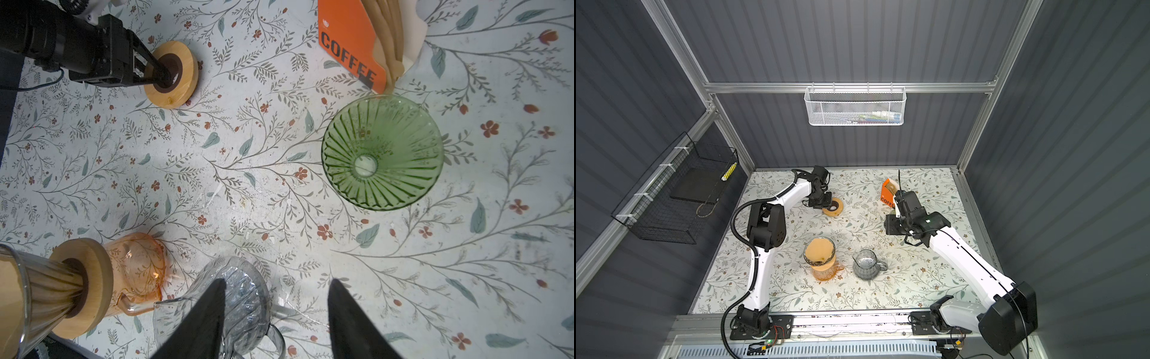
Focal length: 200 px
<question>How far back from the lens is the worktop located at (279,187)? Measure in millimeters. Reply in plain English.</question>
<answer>277 mm, roughly.</answer>
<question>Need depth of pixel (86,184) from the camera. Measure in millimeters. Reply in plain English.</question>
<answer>Looks like 381 mm.</answer>
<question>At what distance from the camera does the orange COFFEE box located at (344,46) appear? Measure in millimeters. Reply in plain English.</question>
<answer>238 mm from the camera.</answer>
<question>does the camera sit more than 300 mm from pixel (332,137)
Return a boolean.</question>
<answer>False</answer>
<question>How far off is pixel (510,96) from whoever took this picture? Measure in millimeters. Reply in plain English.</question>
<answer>216 mm.</answer>
